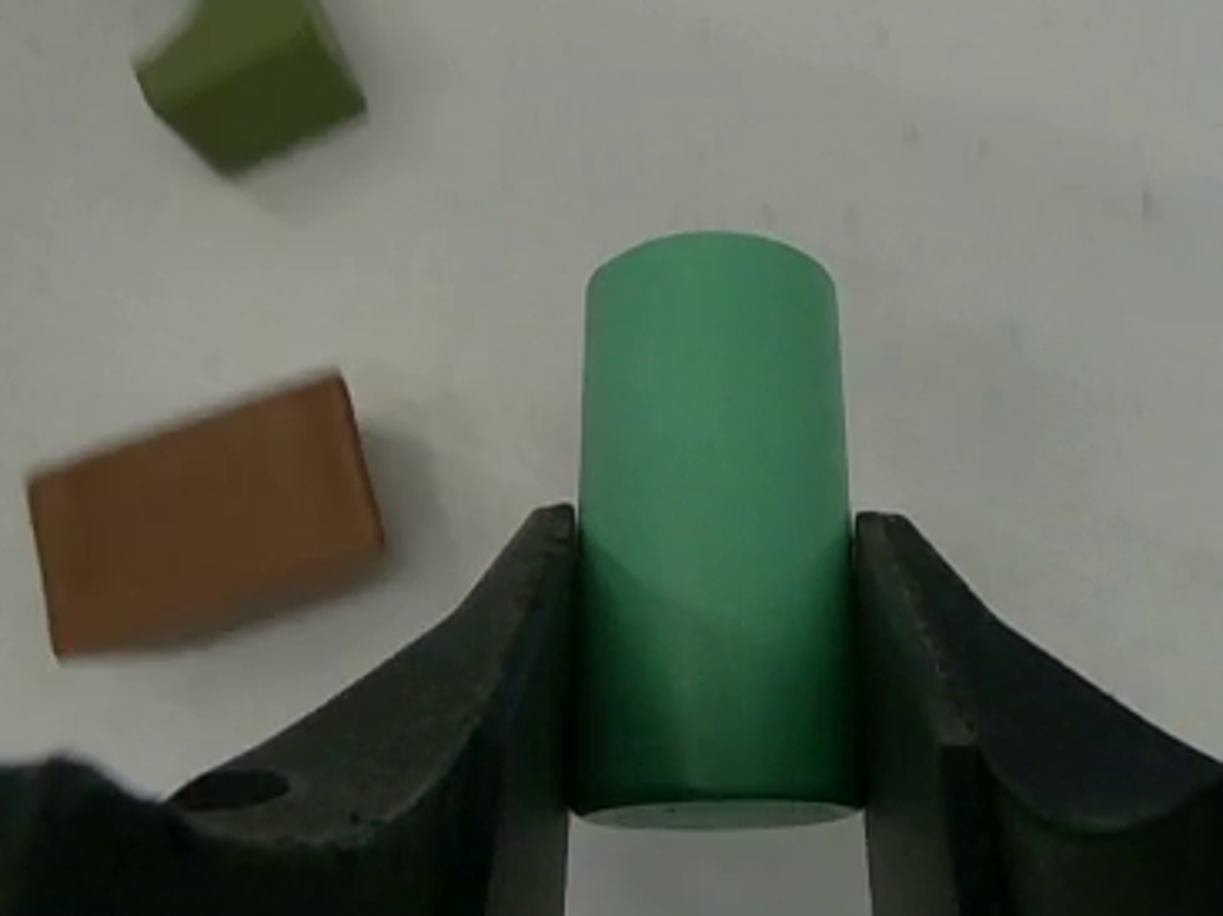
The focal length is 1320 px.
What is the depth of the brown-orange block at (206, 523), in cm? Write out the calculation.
Physical size ≈ 5.1 cm
Opposite edges: (45, 577), (365, 471)
Size in pixels = √((365 − 45)² + (577 − 471)²) = 337 px
Depth = focal length × physical size ÷ size in pixels = 1320 × 5.1 ÷ 337 = 20.0 cm
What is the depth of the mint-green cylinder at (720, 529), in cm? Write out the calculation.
Physical size ≈ 2.8 cm
Opposite edges: (579, 529), (850, 529)
Size in pixels = 850 − 579 = 271 px
Depth = focal length × physical size ÷ size in pixels = 1320 × 2.8 ÷ 271 = 13.6 cm
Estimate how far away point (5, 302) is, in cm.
23.6
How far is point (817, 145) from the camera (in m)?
0.23
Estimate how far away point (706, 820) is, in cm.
13.5
